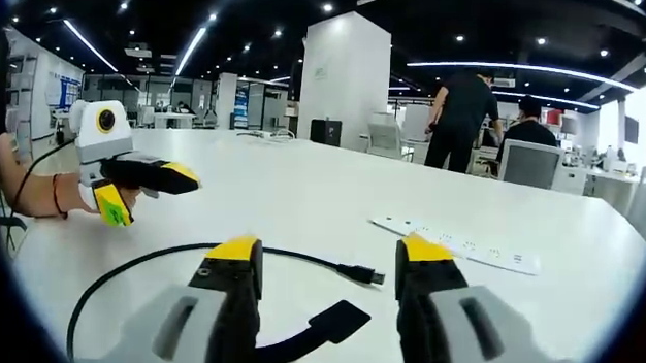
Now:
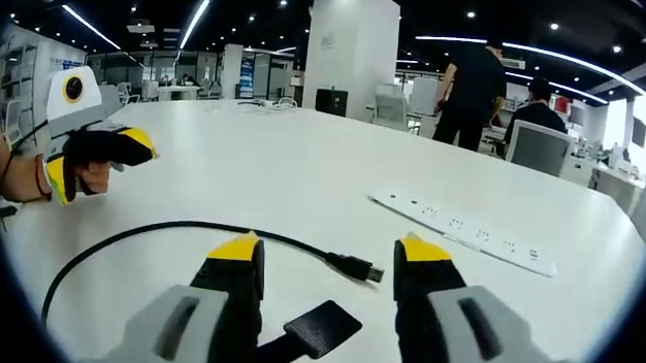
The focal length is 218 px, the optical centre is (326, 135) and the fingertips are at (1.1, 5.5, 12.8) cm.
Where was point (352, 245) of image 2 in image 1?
[354, 259]
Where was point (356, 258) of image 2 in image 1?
[361, 266]
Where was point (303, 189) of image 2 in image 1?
[309, 214]
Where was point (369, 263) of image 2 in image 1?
[372, 269]
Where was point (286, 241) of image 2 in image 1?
[298, 256]
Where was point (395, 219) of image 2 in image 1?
[391, 237]
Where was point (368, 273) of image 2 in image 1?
[372, 277]
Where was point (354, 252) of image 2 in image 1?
[358, 263]
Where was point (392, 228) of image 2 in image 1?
[389, 244]
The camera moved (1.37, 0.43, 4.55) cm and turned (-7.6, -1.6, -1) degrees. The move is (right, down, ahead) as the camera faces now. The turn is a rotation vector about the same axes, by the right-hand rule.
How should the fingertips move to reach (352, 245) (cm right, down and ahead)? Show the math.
In image 1: (354, 259)
Lens distortion: too large to triangulate
Depth by eye ≈ 20.0 cm
Right of the camera ≈ 2.6 cm
Down from the camera ≈ 11.3 cm
Offset = (right, down, depth) − fingertips = (2.6, 11.3, 20.0) − (1.1, 5.5, 12.8) = (1.5, 5.8, 7.2) cm
Would the fingertips close on that exact spot? no
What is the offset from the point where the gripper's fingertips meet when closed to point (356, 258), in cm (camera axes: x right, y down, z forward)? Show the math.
In image 1: (361, 266)
Lens distortion: too large to triangulate
Depth by eye ≈ 16.4 cm
Right of the camera ≈ 2.6 cm
Down from the camera ≈ 10.5 cm
Offset = (right, down, depth) − fingertips = (2.6, 10.5, 16.4) − (1.1, 5.5, 12.8) = (1.5, 5.0, 3.6) cm
Would the fingertips close on that exact spot? no
